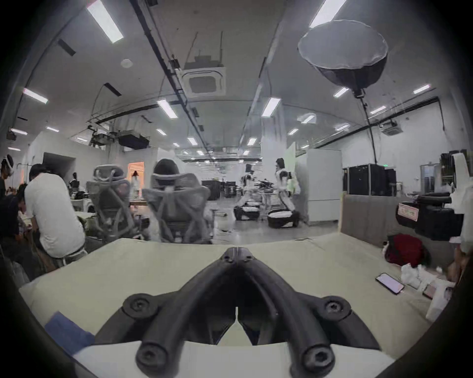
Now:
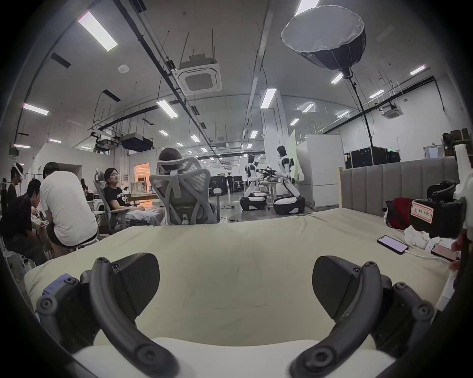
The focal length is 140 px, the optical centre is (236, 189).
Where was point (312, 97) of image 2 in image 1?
[313, 109]
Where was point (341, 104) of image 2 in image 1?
[342, 118]
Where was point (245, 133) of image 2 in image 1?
[243, 140]
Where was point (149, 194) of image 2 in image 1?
[141, 200]
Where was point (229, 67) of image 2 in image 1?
[234, 72]
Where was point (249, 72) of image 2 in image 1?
[253, 79]
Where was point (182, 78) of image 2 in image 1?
[186, 79]
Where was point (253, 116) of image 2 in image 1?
[253, 123]
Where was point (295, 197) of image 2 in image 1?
[291, 211]
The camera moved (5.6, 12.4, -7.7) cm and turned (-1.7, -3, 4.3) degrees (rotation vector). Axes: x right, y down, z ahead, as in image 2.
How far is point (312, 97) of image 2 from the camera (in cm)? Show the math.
In image 1: (313, 109)
Lens distortion: too large to triangulate
Estimated depth ≈ 556.2 cm
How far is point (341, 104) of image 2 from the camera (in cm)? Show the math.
In image 1: (342, 118)
Lens distortion: too large to triangulate
Estimated depth ≈ 557.0 cm
